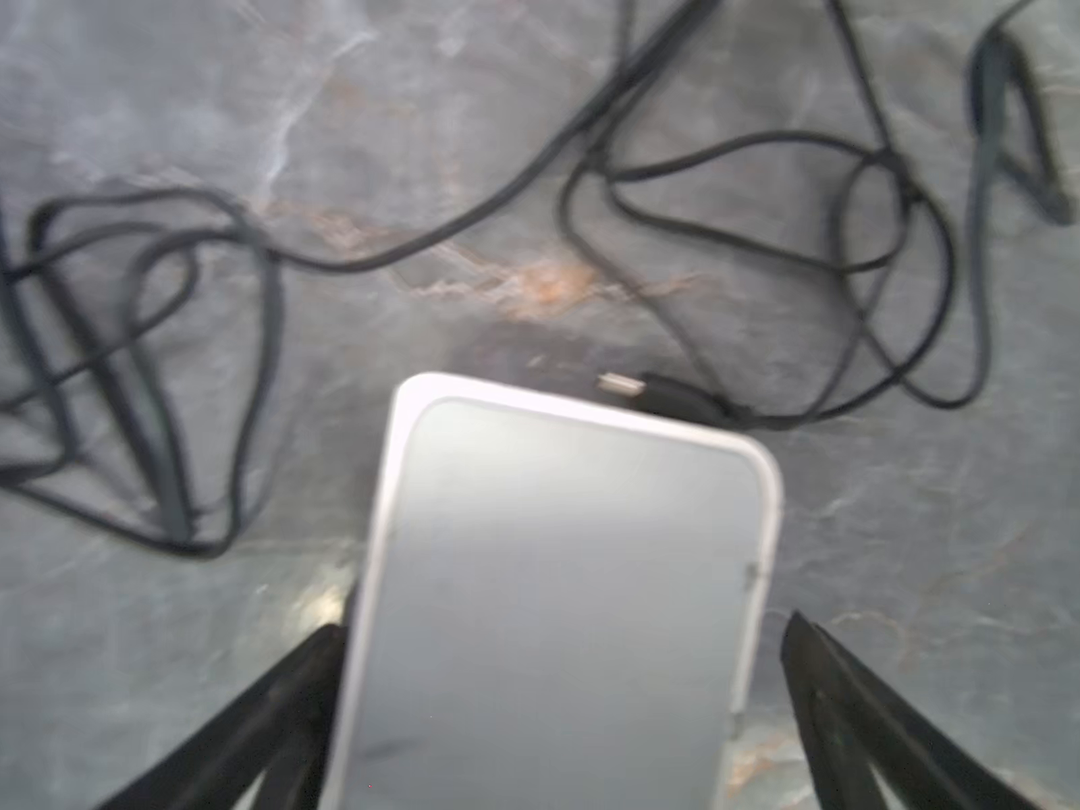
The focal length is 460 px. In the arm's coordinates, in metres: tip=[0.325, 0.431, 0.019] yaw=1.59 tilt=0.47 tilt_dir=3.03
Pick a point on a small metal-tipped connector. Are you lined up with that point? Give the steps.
Small metal-tipped connector: at (621, 384)
Going straight down, the gripper lands at: (562, 649)
Offset right in the picture: about 0.013 m
Offset up in the picture: about 0.052 m
Picture right, in the arm's axes = (cos(yaw), sin(yaw)) = (cos(1.59), sin(1.59)) = (-0.019, 1.000)
Picture up, in the arm's axes = (-sin(yaw), cos(yaw)) = (-1.000, -0.019)
Move = offset right * picture right + offset up * picture up = 0.013 * (-0.019, 1.000) + 0.052 * (-1.000, -0.019) = (-0.052, 0.012) m
Target = tip + move = (0.325, 0.431) + (-0.052, 0.012) = (0.273, 0.443) m
Length of the move = sqrt((-0.052)^2 + 0.012^2) = 0.053 m
Lined up (within 0.02 m)? 0.053 >= 0.02, so no
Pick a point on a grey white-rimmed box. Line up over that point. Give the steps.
Grey white-rimmed box: at (565, 581)
Going straight down, the gripper lands at: (562, 649)
Offset right in the picture: about -0.001 m
Offset up in the picture: about 0.019 m
Picture right, in the arm's axes = (cos(yaw), sin(yaw)) = (cos(1.59), sin(1.59)) = (-0.019, 1.000)
Picture up, in the arm's axes = (-sin(yaw), cos(yaw)) = (-1.000, -0.019)
Move = offset right * picture right + offset up * picture up = -0.001 * (-0.019, 1.000) + 0.019 * (-1.000, -0.019) = (-0.019, -0.001) m
Target = tip + move = (0.325, 0.431) + (-0.019, -0.001) = (0.306, 0.430) m
Length of the move = sqrt((-0.019)^2 + (-0.001)^2) = 0.019 m
Lined up before moving (within 0.02 m)? 0.019 < 0.02, so yes
